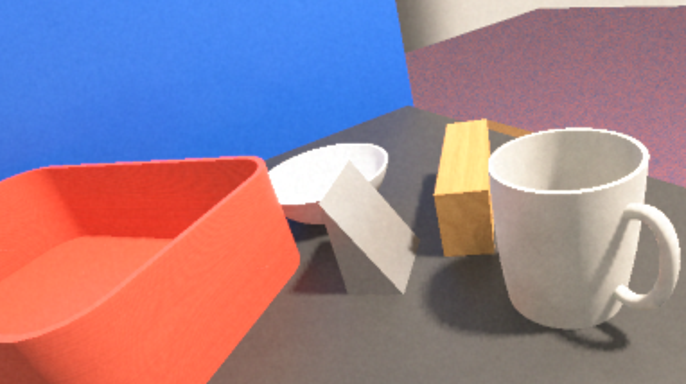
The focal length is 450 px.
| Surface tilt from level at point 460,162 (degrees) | 0 |
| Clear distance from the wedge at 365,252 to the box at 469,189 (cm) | 2.7 |
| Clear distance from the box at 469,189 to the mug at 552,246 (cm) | 2.7 |
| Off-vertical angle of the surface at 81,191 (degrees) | 0 |
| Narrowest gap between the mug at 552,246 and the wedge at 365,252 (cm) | 8.8 |
